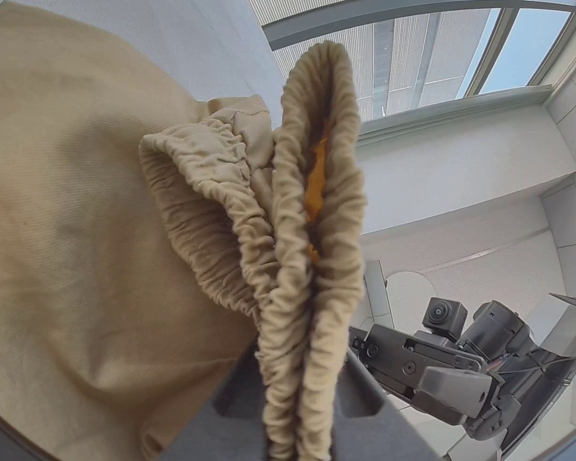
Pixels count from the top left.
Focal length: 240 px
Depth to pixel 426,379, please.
about 0.1 meters
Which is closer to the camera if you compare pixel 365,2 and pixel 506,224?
pixel 365,2
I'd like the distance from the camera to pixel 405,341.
about 0.2 meters
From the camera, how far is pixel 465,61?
about 1.3 meters
